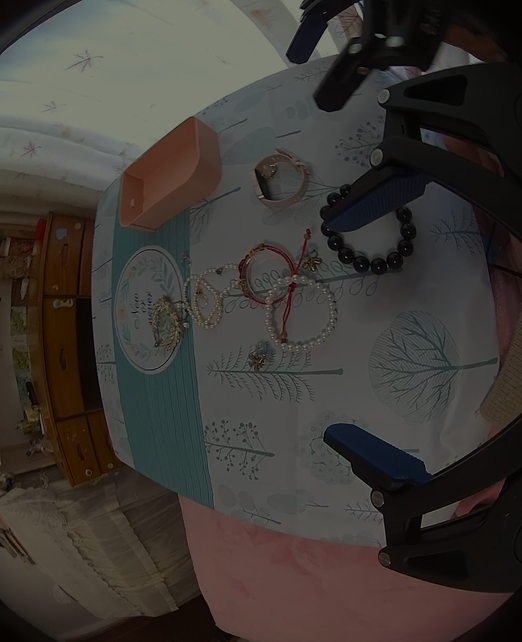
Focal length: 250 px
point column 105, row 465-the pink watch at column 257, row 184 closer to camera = The pink watch at column 257, row 184
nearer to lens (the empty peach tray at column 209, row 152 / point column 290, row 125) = Point column 290, row 125
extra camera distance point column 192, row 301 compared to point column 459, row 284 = 15.8 cm
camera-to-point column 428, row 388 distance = 17.4 cm
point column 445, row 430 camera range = 16.2 cm
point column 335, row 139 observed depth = 19.9 cm
